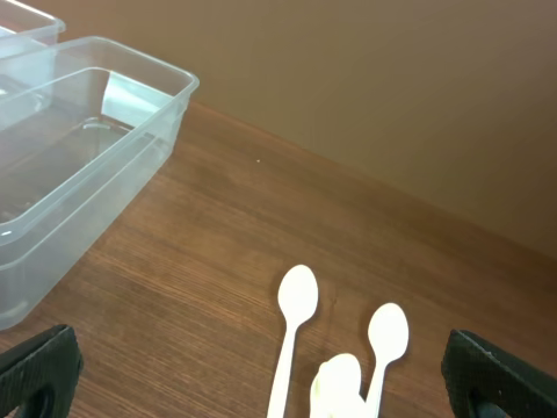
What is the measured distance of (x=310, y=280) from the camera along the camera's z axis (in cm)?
35.3

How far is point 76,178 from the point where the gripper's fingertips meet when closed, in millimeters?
176

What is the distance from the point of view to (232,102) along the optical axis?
61.3 centimetres

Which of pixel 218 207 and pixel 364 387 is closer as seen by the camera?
pixel 364 387

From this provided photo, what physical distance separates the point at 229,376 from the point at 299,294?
0.100 m

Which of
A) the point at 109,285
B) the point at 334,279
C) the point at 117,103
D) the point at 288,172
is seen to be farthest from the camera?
the point at 288,172

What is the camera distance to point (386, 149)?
1.997 feet

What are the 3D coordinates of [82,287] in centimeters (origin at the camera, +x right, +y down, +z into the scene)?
(-14.6, 5.8, 27.3)

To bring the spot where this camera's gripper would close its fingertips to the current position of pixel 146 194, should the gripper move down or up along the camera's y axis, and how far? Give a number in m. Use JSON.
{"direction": "up", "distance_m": 0.050}

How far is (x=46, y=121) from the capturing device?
412 mm

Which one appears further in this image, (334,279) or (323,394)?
(334,279)

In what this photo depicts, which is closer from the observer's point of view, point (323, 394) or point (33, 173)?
point (323, 394)

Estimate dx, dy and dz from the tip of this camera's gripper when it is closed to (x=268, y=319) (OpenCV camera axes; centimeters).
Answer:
(-0.4, 5.9, 22.3)

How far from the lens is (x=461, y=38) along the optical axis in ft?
1.672

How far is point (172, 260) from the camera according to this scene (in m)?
0.328

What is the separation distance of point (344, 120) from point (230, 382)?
0.445 m

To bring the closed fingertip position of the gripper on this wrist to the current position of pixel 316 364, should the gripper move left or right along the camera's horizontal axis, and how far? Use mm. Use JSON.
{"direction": "right", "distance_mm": 34}

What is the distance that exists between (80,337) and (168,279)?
0.269ft

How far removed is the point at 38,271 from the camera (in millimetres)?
227

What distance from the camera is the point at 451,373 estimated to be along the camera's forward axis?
94mm

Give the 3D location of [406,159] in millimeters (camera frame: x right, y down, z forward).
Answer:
(205, -79, 612)

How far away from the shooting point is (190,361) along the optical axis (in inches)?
10.31

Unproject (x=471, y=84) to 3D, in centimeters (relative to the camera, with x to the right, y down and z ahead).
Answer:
(27.1, -17.5, 53.7)

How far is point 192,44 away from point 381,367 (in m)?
0.513

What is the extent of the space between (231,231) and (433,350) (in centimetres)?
22.8

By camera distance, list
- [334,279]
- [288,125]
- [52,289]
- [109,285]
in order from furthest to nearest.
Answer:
[288,125] > [334,279] > [109,285] > [52,289]

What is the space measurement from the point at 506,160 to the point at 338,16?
333 millimetres
